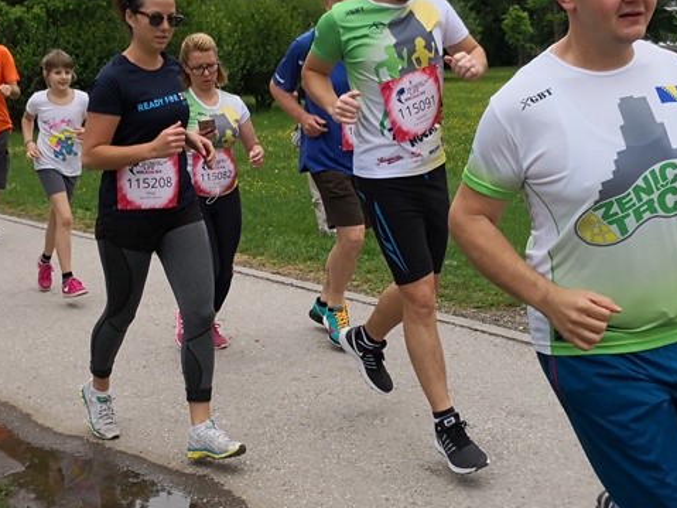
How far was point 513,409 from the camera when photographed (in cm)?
581

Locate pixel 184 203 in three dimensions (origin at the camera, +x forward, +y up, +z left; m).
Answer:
(5.32, 0.23, 0.70)

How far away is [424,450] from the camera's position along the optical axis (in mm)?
5311

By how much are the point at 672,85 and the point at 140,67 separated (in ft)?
9.00

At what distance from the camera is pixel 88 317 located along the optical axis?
8.35 metres

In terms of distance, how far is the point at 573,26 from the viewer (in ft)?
10.3

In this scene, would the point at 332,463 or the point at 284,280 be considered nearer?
the point at 332,463

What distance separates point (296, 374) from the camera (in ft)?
21.8

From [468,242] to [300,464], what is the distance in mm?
2357

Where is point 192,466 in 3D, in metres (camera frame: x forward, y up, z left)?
(5.30, -0.96, 0.66)

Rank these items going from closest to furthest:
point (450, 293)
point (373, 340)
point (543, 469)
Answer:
point (543, 469) → point (373, 340) → point (450, 293)

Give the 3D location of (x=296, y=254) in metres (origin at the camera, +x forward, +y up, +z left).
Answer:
(10.27, 0.00, 0.37)

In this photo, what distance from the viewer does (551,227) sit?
312 centimetres

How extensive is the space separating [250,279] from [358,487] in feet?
15.0

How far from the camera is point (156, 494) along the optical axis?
500 centimetres

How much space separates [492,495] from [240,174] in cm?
1141

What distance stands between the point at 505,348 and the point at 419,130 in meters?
2.18

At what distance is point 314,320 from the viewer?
7.77m

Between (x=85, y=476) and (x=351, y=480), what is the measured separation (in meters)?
1.21

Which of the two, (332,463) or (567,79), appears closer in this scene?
(567,79)

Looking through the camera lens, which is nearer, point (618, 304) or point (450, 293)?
point (618, 304)

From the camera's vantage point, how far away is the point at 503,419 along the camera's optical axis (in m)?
5.67

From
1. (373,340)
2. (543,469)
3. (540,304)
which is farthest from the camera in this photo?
(373,340)
